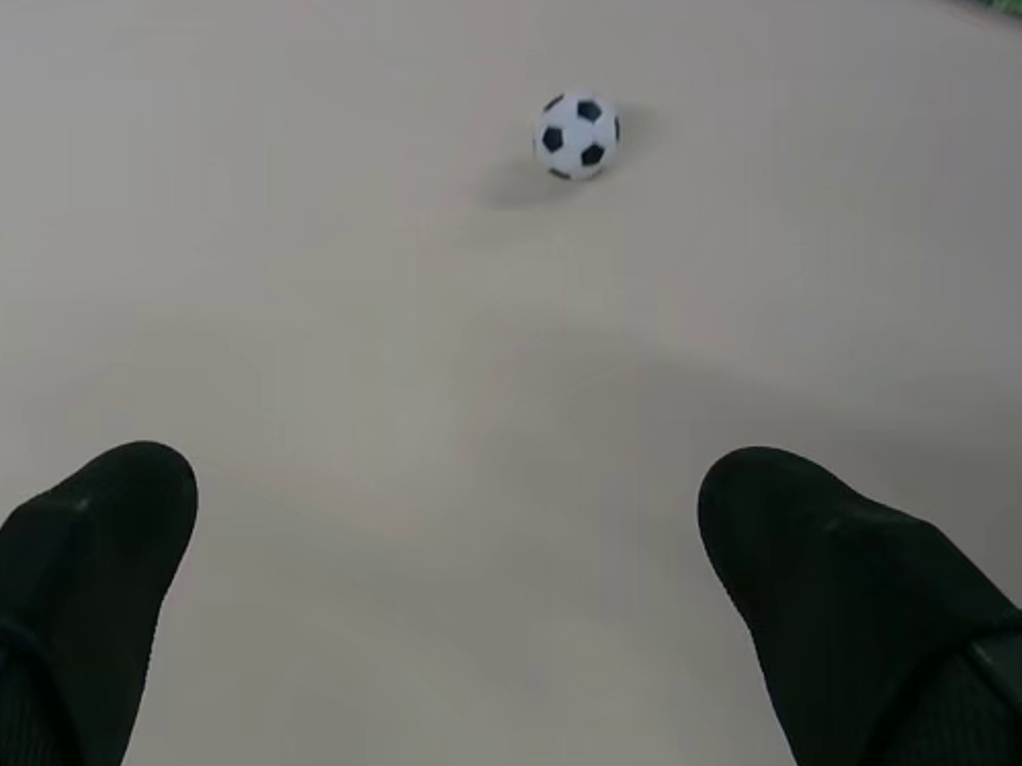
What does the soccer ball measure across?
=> 25 millimeters
